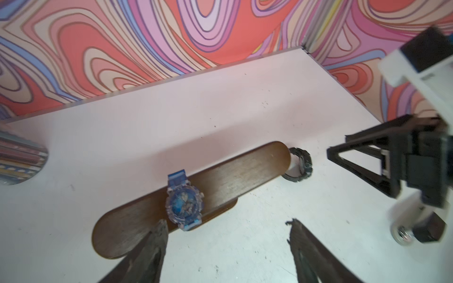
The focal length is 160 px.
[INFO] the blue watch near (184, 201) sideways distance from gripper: Left by 4.5 cm
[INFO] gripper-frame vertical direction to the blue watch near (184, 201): Down
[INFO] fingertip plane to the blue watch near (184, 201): 5.9 cm
